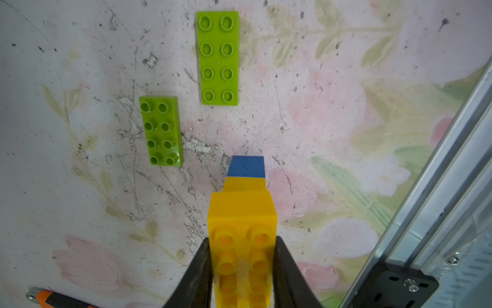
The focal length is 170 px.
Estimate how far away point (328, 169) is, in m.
0.173
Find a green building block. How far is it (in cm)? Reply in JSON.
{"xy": [217, 27], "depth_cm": 13.1}
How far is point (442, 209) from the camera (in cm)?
17.8
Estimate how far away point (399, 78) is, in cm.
14.1
